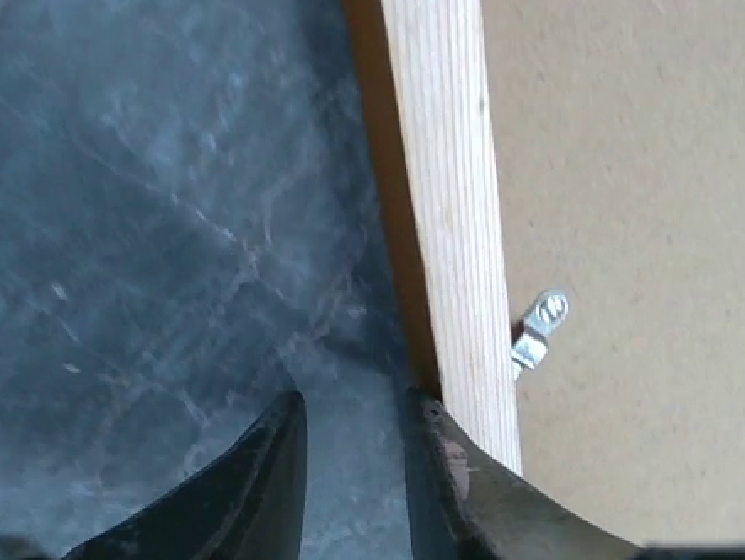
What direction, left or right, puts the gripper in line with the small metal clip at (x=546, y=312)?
Confirmed: right.

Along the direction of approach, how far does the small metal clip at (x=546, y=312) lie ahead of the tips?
Around 0.7 inches to go.

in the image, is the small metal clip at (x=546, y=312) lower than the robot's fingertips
No.

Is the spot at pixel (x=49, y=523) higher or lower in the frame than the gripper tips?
The spot at pixel (x=49, y=523) is lower in the frame.

